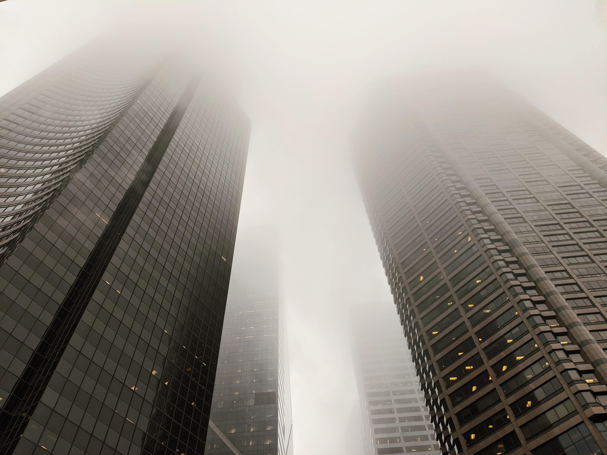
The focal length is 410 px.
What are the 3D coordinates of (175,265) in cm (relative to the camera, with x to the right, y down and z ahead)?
(-2442, 730, 7819)

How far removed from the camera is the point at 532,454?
60.9 meters

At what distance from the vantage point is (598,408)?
57.6m

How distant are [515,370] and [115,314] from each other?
214 feet

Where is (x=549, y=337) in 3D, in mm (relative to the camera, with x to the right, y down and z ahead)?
(41563, 18656, 69500)

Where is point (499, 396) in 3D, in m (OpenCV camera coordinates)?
(33.39, 28.81, 70.19)

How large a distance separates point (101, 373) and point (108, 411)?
4.84 meters

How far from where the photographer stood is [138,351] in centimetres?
5872

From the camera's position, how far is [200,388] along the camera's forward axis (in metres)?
67.9

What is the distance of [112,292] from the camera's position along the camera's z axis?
6100cm

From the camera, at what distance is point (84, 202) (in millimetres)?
73562

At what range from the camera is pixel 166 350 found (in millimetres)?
64562

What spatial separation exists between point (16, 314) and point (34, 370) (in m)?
7.33

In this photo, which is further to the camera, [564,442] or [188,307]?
[188,307]

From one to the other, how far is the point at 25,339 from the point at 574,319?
83772 millimetres

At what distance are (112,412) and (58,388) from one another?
730cm

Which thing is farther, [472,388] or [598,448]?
[472,388]

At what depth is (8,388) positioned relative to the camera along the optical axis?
44969 millimetres

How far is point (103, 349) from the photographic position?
53.8 metres

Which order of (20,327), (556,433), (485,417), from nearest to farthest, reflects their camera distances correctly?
1. (20,327)
2. (556,433)
3. (485,417)

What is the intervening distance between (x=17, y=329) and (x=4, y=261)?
34.4 feet

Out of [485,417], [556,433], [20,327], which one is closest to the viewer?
[20,327]

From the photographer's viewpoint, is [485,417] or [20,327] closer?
[20,327]
